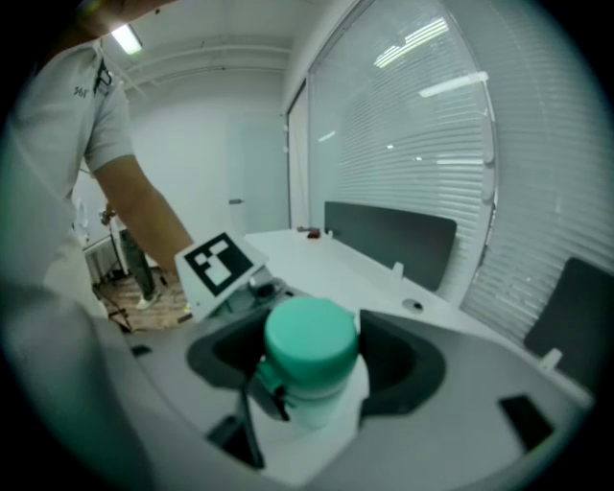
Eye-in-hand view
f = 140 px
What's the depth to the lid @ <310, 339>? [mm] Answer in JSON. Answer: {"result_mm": 69}
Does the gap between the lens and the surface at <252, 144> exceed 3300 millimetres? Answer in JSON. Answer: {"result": false}
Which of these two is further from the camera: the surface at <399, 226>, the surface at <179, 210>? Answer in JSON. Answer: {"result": "surface at <179, 210>"}
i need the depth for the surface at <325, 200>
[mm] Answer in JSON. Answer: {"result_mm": 1067}
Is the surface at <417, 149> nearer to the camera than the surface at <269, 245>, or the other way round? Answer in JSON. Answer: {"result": "surface at <417, 149>"}
